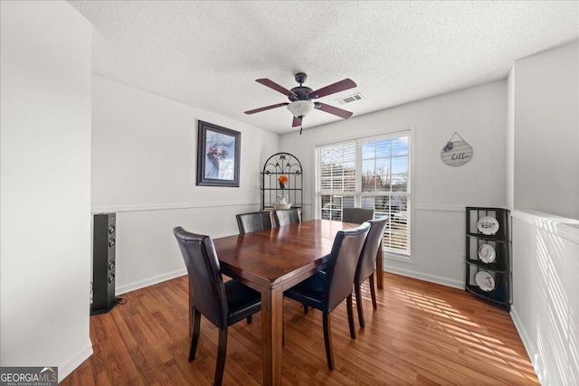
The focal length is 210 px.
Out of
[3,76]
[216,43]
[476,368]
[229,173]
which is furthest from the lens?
[229,173]

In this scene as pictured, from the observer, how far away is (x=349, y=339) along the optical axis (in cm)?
172

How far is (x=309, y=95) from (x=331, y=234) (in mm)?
1365

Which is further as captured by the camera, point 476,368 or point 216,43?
point 216,43

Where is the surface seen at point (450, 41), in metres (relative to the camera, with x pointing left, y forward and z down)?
(-1.30, 1.74, -1.23)

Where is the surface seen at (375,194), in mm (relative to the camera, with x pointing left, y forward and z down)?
(-1373, 3404, 29)

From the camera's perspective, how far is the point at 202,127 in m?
3.21

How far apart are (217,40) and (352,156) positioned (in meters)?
2.62

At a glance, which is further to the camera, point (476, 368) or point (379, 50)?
point (379, 50)

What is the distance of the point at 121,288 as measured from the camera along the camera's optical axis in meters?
2.47

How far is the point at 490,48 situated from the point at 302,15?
5.47 feet

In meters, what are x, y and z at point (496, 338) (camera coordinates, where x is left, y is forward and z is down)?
(-1.67, 1.73, 1.18)

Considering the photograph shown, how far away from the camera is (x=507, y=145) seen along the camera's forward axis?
91.2 inches

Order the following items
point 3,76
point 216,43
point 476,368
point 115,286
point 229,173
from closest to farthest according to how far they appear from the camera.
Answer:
1. point 3,76
2. point 476,368
3. point 216,43
4. point 115,286
5. point 229,173

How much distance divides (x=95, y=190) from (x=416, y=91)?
12.7 feet

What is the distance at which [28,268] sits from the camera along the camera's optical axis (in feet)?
4.06

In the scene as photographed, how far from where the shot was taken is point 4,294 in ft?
3.75

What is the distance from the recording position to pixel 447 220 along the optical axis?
2.74 meters

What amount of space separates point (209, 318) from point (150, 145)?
7.77 feet

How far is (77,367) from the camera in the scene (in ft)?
4.74

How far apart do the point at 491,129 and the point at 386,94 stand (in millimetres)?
1236

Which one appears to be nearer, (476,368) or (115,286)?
(476,368)

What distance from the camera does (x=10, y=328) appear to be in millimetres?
1170
